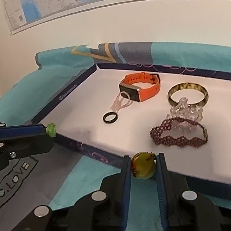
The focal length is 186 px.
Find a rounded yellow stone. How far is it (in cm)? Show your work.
Location: (143, 166)
Edges: (143, 151), (143, 179)
Size in the image = 179 − 151 = 28 px
True size ≈ 1.9 cm
Distance from the camera = focal length × true size / size in the image = 186 × 1.9 / 28 = 12.6 cm
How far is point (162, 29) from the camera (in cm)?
35.1
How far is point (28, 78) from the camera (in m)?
0.490
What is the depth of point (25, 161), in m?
0.234
